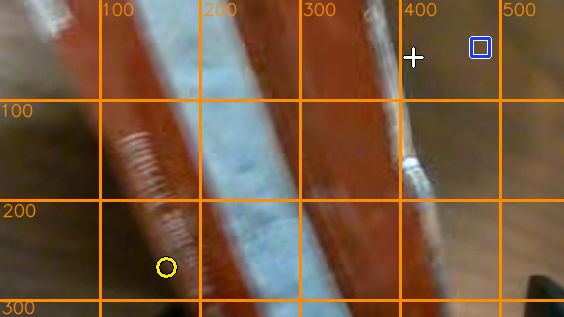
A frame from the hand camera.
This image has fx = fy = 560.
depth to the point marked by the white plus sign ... 4.1 inches
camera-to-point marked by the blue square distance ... 4.3 inches
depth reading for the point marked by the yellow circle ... 3.8 inches
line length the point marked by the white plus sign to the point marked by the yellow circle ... 2.3 inches
